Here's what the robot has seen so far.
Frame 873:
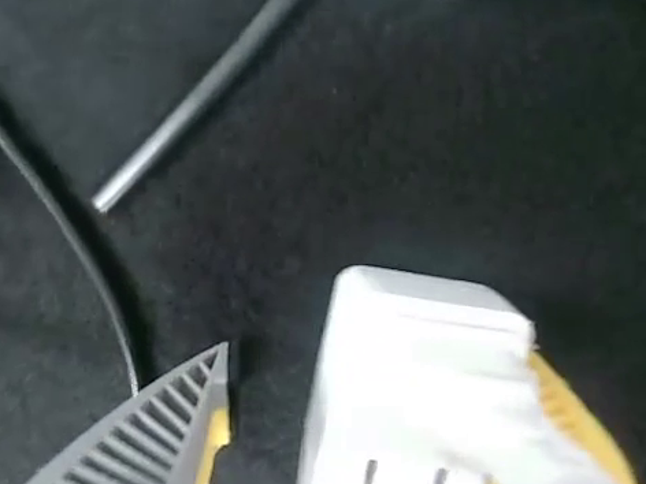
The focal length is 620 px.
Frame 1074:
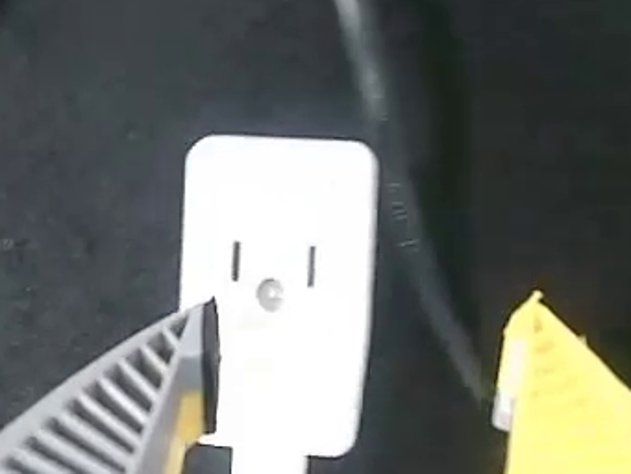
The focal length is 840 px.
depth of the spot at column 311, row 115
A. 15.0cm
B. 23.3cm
A
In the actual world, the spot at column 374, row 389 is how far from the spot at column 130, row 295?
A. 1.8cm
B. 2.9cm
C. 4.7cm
C
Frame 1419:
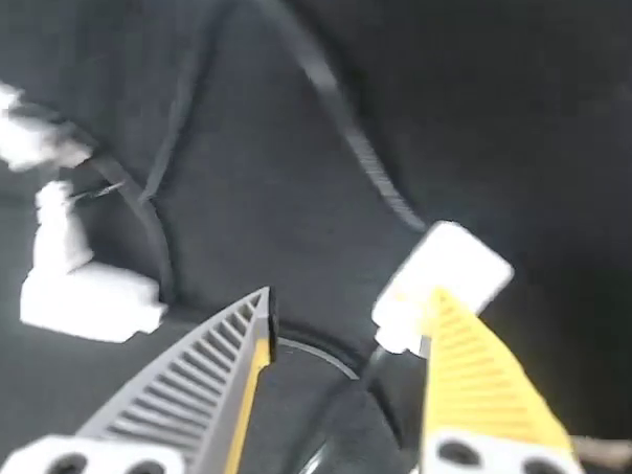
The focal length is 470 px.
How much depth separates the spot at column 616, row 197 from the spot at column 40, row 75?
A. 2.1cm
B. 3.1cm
B
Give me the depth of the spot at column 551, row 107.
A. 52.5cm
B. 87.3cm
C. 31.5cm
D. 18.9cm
D
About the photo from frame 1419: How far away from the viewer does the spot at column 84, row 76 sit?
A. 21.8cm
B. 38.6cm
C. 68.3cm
A
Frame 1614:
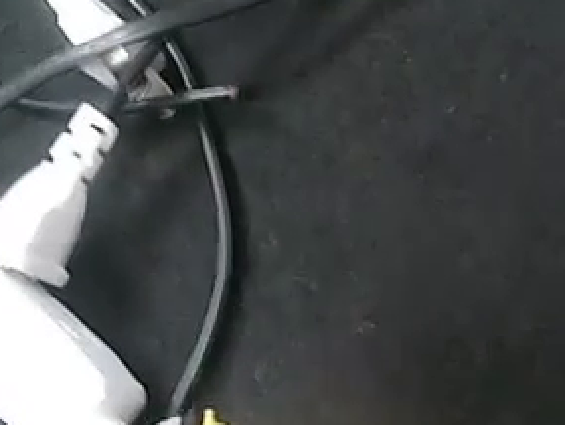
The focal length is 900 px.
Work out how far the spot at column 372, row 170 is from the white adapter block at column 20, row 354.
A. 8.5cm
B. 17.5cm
A
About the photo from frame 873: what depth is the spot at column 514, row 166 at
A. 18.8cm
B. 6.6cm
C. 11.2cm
C
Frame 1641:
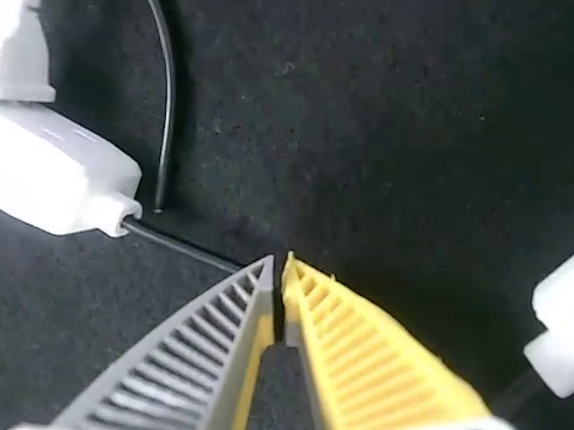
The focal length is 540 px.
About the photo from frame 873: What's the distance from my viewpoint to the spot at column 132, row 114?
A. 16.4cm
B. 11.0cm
B
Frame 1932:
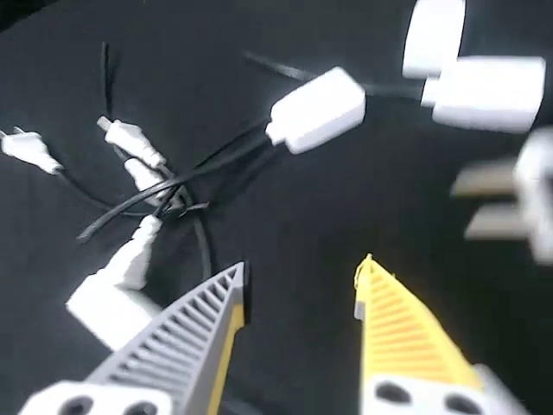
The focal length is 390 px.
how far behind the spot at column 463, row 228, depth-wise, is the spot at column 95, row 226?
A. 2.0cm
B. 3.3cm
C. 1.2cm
B
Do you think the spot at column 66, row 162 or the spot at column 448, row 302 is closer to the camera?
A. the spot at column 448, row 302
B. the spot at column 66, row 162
A
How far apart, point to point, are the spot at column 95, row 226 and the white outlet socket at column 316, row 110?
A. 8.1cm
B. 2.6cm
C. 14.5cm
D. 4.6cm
C
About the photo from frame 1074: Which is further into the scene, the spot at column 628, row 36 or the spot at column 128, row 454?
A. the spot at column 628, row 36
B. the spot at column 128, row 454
A
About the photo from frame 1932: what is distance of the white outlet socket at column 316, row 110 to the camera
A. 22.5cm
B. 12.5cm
A
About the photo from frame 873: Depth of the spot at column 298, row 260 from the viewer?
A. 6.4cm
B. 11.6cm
B
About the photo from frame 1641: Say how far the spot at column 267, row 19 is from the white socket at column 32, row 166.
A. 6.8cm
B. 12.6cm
A
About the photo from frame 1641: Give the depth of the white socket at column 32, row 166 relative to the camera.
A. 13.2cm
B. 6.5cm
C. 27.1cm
A
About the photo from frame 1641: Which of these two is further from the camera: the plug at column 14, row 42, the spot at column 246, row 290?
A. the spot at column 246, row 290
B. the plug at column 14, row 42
B
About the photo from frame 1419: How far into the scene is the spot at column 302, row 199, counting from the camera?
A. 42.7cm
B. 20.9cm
B
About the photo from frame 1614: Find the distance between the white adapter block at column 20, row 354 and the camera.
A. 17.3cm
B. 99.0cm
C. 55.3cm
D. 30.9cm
A
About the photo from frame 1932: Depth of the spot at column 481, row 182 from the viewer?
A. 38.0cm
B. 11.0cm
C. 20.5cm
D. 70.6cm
C
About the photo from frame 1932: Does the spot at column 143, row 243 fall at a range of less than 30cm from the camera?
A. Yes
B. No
A
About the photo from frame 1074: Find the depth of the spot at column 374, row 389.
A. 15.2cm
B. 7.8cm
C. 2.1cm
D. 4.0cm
A
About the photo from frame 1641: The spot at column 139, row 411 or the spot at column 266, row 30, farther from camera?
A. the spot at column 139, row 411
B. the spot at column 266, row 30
B
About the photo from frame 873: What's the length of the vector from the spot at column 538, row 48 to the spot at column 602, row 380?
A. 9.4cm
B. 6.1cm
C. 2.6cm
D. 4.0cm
B
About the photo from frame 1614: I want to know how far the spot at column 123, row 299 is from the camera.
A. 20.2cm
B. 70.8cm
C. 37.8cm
A
